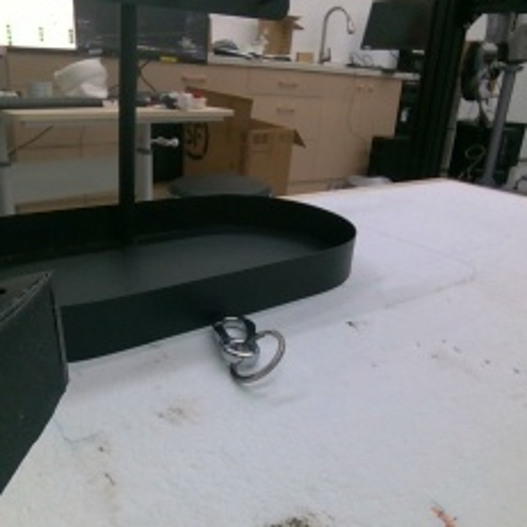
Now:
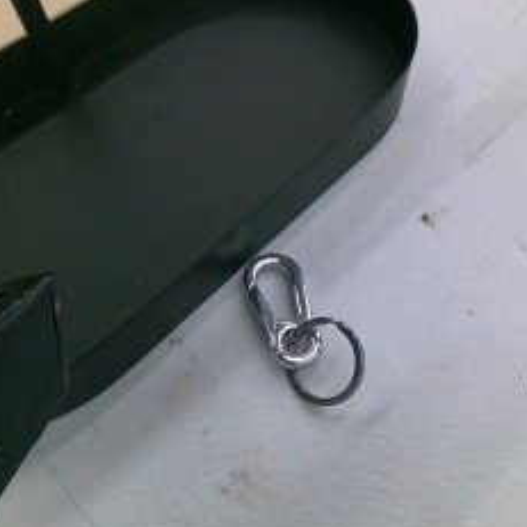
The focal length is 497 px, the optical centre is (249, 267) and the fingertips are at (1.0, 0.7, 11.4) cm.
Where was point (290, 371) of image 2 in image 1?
[232, 365]
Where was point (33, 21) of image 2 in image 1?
[125, 199]
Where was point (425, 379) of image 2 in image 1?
[332, 389]
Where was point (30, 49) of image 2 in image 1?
[117, 214]
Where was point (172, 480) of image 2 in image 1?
[123, 404]
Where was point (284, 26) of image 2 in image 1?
[277, 242]
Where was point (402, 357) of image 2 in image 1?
[318, 376]
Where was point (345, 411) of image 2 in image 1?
[267, 394]
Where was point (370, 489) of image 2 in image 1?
[274, 432]
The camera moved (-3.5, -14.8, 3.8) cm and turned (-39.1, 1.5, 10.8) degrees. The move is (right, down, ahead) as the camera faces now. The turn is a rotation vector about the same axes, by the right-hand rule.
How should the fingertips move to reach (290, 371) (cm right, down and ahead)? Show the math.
In image 1: (232, 365)
Lens distortion: small
With the camera's turn undone = (232, 365) rotated by (39.1, -1.5, -10.8) degrees = (201, 9)
Shift in y = 9 - 371 = -362 px
Pixels from centre = 9 - 267 = -258 px
Depth = (focal length * move down - pixels from centre * move ahead) / shift = (497 * (-14.8) - (-258) * 3.8) / (-362) = (-7355.6 - (-980.4)) / (-362) = -6375.2 / (-362) = 17.6 cm
Right of the camera = (x - centre x) * depth / focal length = (290 - 249) * 17.6 / 497 = 1.5 cm
Down from the camera = (y - centre y) * depth / focal length = (371 - 267) * 17.6 / 497 = 3.7 cm
Offset = (right, down, depth) - fingertips = (1.5, 3.7, 17.6) - (1.0, 0.7, 11.4) = (0.5, 3.0, 6.2) cm
Between the fingers? no
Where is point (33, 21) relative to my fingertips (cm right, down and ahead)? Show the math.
In image 1: (125, 199)
Lens distortion: small
With the camera's turn undone = (125, 199) rotated by (39.1, -1.5, -10.8) degrees = (-2, -218)
Shift in y = -218 - 21 = -239 px
Pixels from centre = -218 - 267 = -485 px
Depth = (focal length * move down - pixels from centre * move ahead) / shift = (497 * (-14.8) - (-485) * 3.8) / (-239) = (-7355.6 - (-1843)) / (-239) = -5512.6 / (-239) = 23.1 cm
Right of the camera = (x - centre x) * depth / focal length = (33 - 249) * 23.1 / 497 = -10.0 cm
Down from the camera = (y - centre y) * depth / focal length = (21 - 267) * 23.1 / 497 = -11.4 cm
Offset = (right, down, depth) - fingertips = (-10.0, -11.4, 23.1) - (1.0, 0.7, 11.4) = (-11.0, -12.1, 11.7) cm
Between the fingers? no
